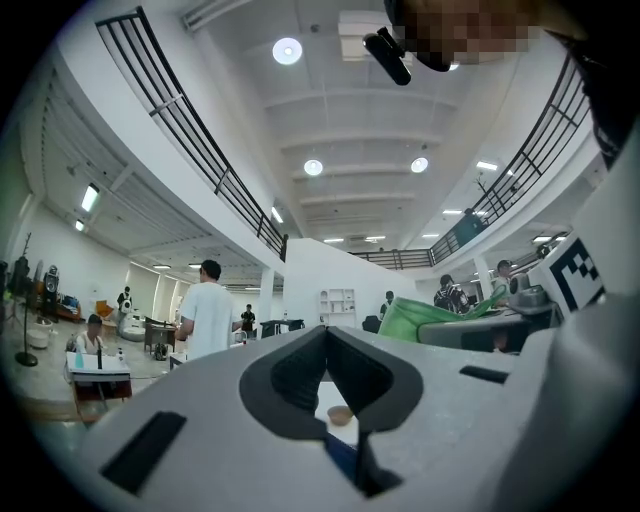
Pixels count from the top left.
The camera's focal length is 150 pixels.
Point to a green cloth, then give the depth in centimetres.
426,314, 14 centimetres
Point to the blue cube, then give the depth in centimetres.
I don't see any blue cube in this image.
